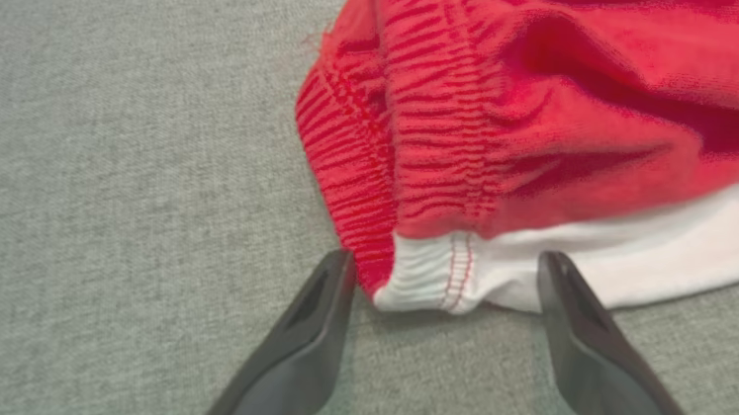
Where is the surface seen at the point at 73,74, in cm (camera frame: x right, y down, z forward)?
(-9.3, -4.2, 16.6)

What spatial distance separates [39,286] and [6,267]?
1.1 cm

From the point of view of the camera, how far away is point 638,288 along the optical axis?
10.4 centimetres

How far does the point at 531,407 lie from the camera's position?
9.8cm

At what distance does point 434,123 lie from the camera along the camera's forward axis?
0.094 meters

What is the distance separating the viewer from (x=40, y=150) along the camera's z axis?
0.483 ft

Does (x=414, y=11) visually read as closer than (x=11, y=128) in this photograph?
Yes

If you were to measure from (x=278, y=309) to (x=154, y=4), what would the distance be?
0.435ft

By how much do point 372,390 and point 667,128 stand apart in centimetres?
8.5

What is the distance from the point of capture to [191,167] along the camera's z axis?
14.0cm

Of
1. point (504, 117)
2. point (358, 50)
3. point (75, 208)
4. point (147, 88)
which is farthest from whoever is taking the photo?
point (147, 88)

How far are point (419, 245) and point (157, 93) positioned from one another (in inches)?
4.07

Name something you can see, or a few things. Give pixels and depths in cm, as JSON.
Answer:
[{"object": "gathered elastic waistband", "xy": [414, 96], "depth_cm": 9.5}]

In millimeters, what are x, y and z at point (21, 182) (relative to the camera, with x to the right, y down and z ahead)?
(-93, -7, 141)

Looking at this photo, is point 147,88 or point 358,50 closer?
point 358,50

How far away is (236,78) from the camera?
0.160 m

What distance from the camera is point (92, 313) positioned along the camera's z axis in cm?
11.8

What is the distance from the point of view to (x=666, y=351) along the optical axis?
0.101 m
